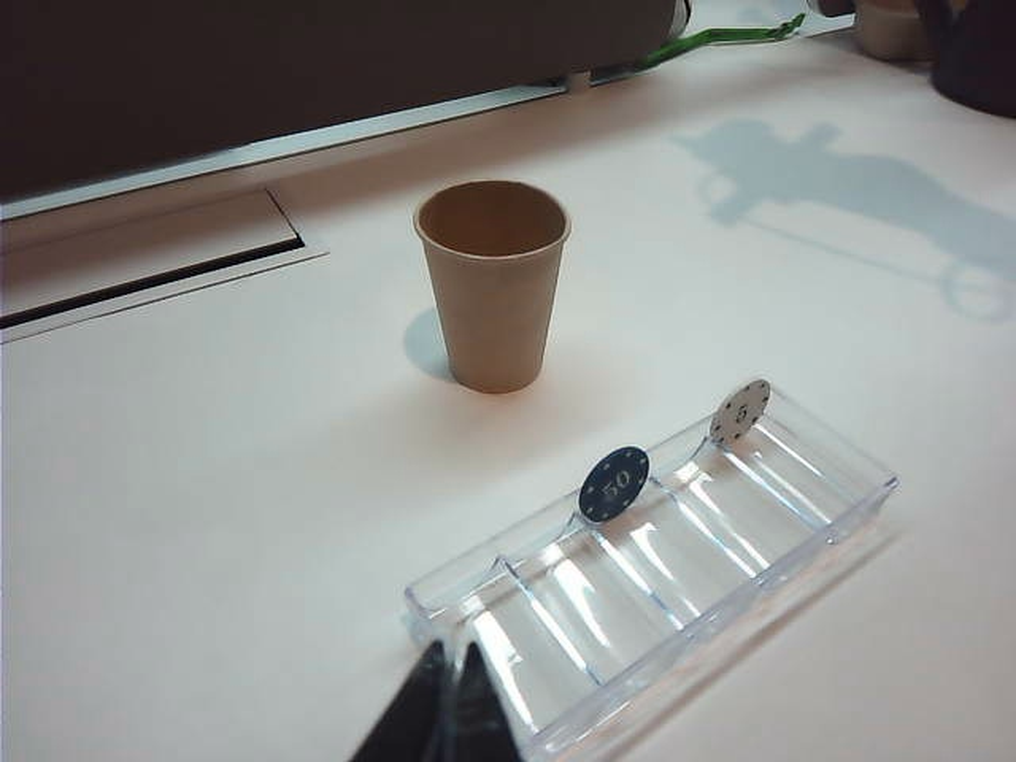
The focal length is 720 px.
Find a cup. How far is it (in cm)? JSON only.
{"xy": [492, 234], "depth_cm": 37.9}
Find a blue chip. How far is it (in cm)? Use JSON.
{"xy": [615, 480], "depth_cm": 30.8}
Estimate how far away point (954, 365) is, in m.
0.404
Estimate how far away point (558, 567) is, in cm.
30.3
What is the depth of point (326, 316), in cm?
43.1
